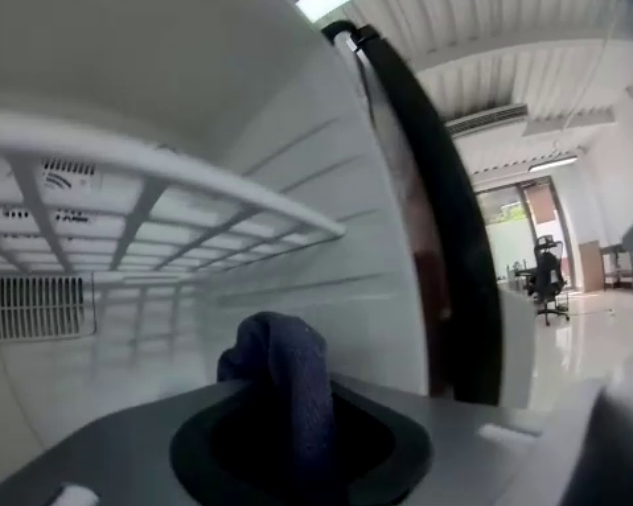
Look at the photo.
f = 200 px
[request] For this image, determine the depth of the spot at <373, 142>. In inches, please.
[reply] about 4.4 in
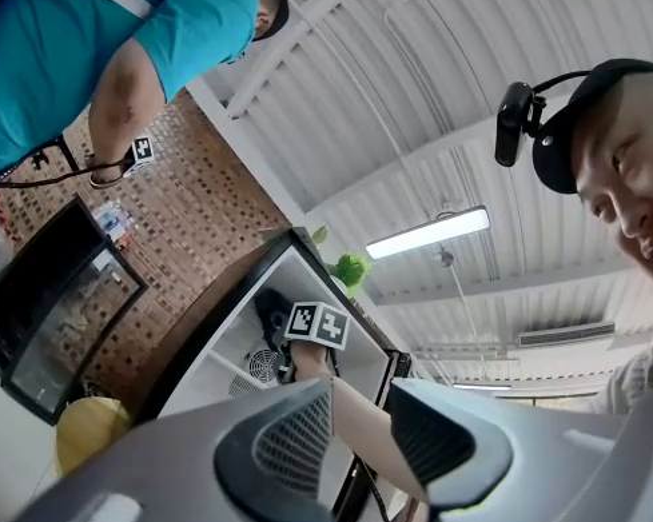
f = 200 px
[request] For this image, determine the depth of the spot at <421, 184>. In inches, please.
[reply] about 68.5 in
